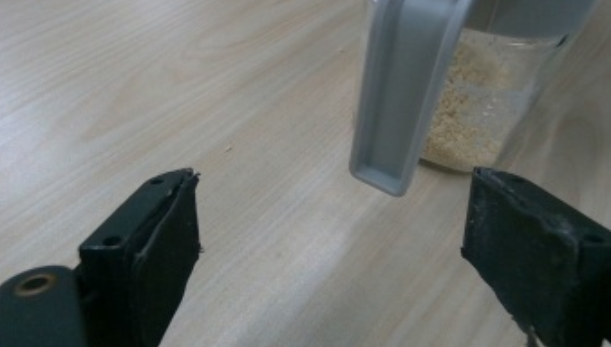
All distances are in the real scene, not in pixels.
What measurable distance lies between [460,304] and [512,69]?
8.2cm

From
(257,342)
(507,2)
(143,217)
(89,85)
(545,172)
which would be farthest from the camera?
(89,85)

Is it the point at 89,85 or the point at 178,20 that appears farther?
the point at 178,20

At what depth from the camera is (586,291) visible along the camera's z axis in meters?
0.07

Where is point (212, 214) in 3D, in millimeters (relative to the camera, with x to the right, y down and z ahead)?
(-38, 17, 163)

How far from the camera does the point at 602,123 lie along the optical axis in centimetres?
19.2

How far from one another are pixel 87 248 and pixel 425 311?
0.11m

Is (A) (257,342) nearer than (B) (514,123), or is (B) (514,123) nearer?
(A) (257,342)

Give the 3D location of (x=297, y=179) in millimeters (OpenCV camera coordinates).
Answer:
(-4, 3, 173)

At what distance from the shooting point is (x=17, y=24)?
0.26 metres

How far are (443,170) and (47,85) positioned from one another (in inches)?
8.51

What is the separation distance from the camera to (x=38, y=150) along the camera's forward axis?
185 millimetres

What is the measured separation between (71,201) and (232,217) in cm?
7.1

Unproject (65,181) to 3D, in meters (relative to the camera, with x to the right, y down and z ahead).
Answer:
(-0.107, 0.004, 0.174)

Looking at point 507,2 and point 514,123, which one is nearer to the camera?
point 507,2

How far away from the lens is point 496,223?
0.282 feet

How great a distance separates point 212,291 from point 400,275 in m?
0.07

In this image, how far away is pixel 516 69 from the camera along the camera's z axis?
0.13 metres

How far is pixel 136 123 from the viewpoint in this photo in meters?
0.20

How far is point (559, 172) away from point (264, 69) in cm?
15.6

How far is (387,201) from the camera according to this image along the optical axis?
166mm

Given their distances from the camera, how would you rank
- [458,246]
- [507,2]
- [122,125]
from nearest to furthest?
[507,2], [458,246], [122,125]

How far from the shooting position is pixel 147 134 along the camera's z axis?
0.629 ft
